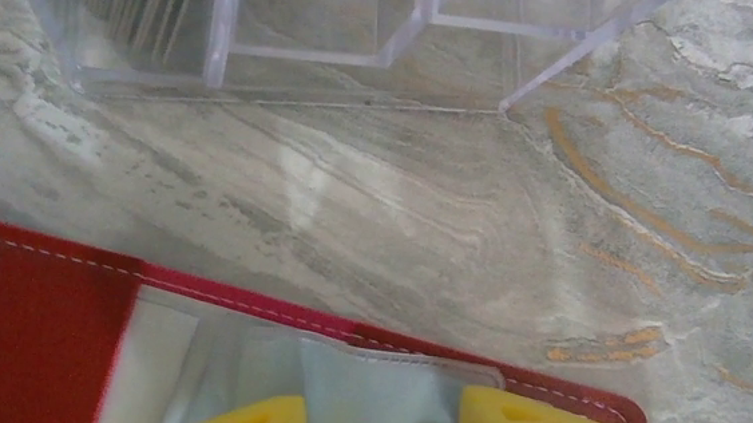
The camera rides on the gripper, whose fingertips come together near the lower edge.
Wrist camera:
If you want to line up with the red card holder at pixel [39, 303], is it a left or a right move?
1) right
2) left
2

